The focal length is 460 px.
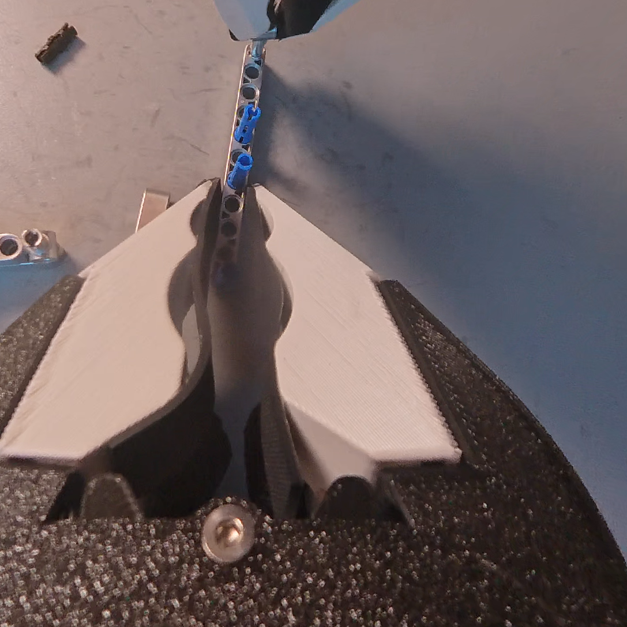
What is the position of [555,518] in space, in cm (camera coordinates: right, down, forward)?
(2.9, 2.4, 6.8)

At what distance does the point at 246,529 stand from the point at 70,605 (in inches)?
0.76

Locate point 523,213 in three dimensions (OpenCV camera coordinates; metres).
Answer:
(0.076, -0.040, 0.184)

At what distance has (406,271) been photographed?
167 mm

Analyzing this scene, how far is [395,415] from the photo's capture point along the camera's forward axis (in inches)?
2.99

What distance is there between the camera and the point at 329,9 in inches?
4.48

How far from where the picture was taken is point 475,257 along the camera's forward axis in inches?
6.93

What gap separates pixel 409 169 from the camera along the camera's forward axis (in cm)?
17.0

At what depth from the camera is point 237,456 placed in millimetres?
146

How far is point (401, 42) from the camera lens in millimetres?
173

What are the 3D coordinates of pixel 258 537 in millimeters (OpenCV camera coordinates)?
(-7, 24, 57)

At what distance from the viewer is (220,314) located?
0.478 feet

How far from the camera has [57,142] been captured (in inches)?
5.17
